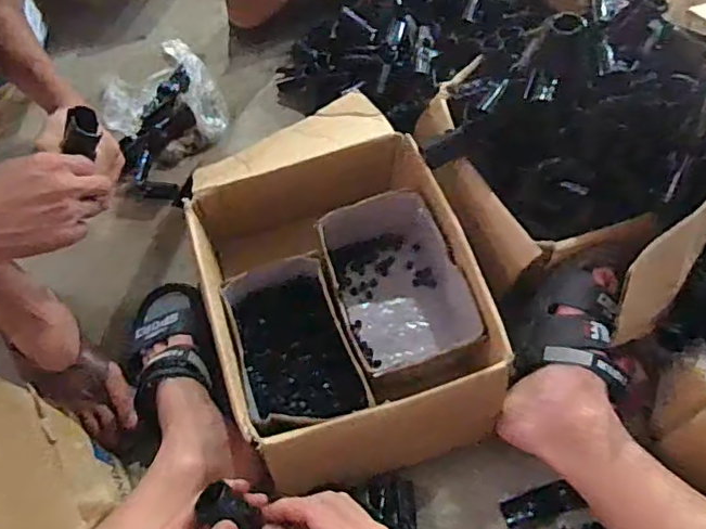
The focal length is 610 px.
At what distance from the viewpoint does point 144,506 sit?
0.589 m

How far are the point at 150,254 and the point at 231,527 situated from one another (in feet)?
1.662

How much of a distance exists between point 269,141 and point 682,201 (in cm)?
50.4

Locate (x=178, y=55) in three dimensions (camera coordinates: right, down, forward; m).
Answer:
(-0.288, -0.345, 0.989)

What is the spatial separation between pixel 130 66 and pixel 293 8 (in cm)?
29.4

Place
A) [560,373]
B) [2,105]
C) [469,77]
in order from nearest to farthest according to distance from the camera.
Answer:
[560,373] < [469,77] < [2,105]

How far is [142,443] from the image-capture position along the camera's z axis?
0.704m

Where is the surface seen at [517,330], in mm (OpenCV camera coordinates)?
(194, 77, 730)

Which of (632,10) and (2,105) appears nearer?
(632,10)

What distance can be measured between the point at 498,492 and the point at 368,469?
0.154 m

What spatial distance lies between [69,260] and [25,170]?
13.83 inches

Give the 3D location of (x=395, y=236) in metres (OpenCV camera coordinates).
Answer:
(0.057, -0.038, 0.838)

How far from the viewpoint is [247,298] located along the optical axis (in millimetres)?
733

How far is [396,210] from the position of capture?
83.4 cm

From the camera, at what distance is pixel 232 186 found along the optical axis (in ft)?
2.424

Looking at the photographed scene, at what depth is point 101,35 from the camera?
104.0 centimetres

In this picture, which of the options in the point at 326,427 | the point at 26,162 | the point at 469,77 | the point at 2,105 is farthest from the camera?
the point at 2,105

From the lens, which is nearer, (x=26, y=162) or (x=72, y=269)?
(x=26, y=162)

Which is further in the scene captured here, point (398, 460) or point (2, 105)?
point (2, 105)

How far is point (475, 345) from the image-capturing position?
67.2 cm

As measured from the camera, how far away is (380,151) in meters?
0.760

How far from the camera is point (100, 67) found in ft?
3.286

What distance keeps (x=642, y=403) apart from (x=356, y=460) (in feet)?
1.132
